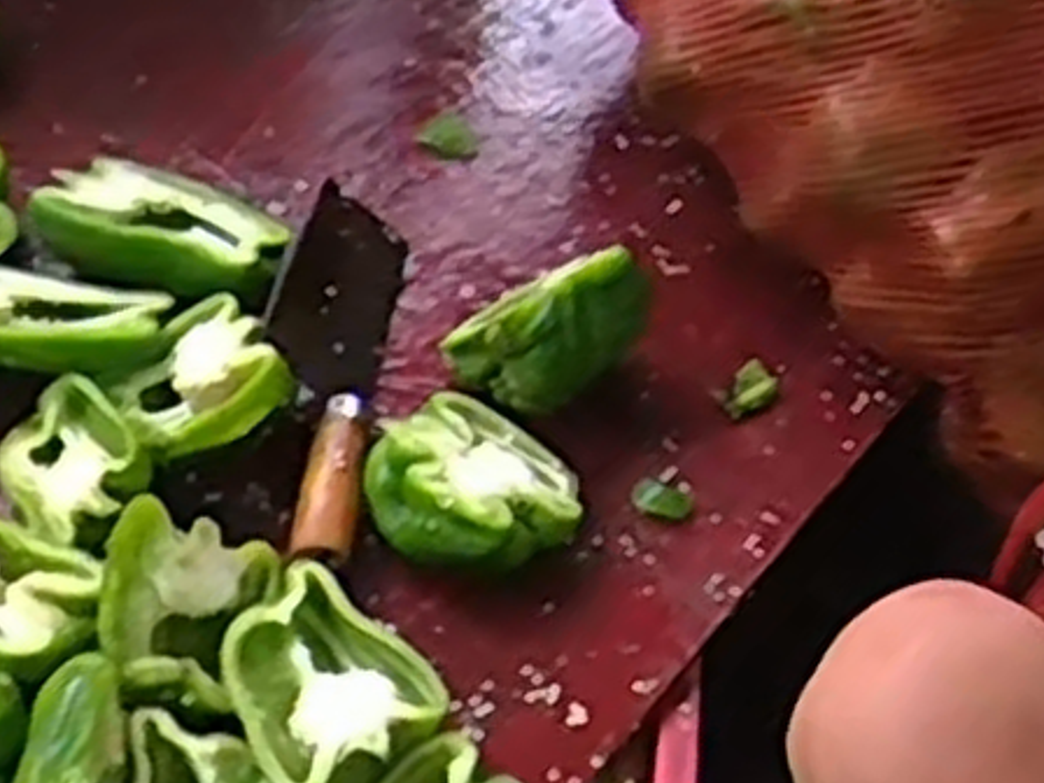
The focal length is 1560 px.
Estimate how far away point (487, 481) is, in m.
0.695
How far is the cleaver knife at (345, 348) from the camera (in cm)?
76.0
